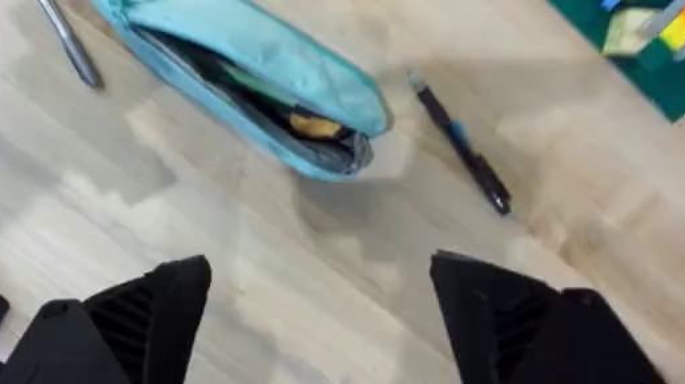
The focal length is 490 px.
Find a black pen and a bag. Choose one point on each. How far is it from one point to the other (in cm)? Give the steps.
Black pen: at (478, 166), depth: about 40.3 cm
Bag: at (298, 98), depth: about 34.0 cm
Gap in the image plane: about 15.1 cm
Depth gap = 40.3 - 34.0 = 6.3 cm
Straight-line distance = sqrt(gap in the image plane^2 + depth gap^2) = sqrt(15.1^2 + 6.3^2) = 16.4 cm
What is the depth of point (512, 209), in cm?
41.6
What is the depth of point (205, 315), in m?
0.48
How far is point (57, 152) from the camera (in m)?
0.45
